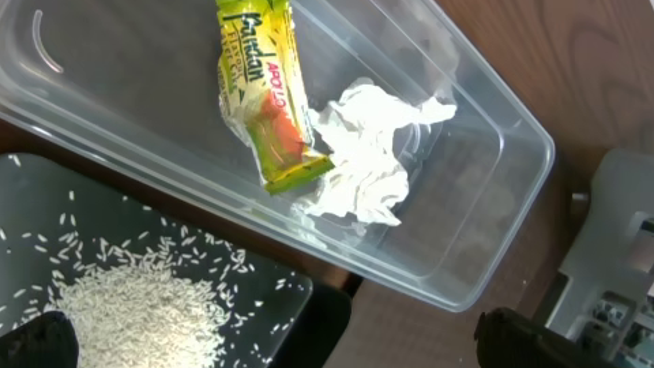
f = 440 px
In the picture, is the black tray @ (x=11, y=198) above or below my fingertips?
above
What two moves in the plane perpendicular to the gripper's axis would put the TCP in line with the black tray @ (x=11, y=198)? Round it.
left by 14 centimetres and down by 4 centimetres
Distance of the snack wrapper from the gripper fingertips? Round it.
approx. 19 centimetres
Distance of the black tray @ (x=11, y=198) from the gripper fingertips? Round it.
approx. 20 centimetres
